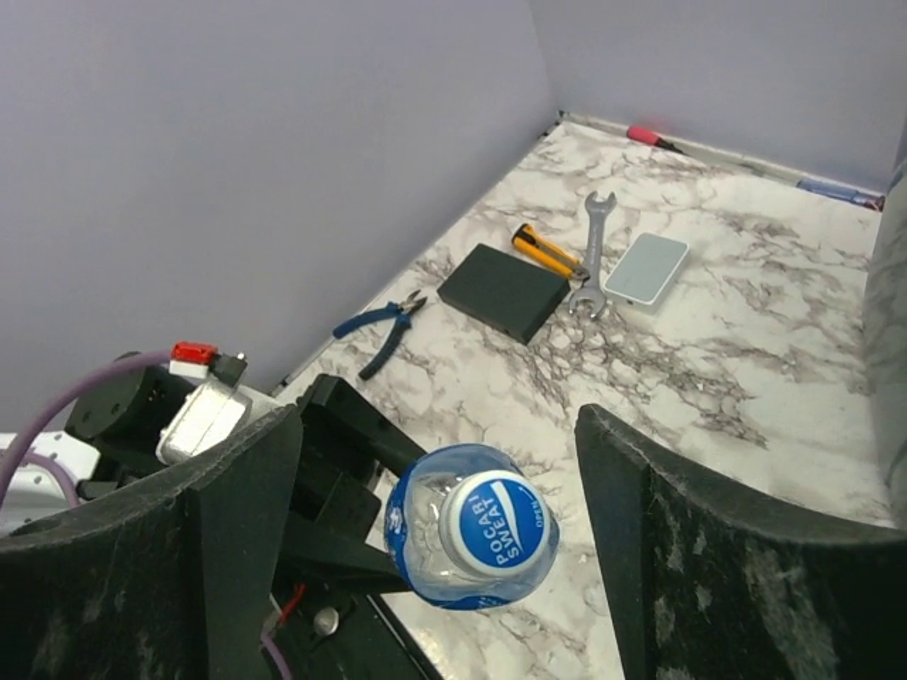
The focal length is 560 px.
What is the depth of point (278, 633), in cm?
61.2
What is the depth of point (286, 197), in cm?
73.8
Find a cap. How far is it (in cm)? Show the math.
Location: (489, 523)
Opposite edges: (456, 564), (532, 488)
Size in the image = sqrt((532 - 456)^2 + (564 - 488)^2) = 107 px
Actual size ≈ 3.0 cm
Depth = focal length * actual size / size in the image = 560 * 3.0 / 107 = 15.7 cm
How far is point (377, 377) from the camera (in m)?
0.771
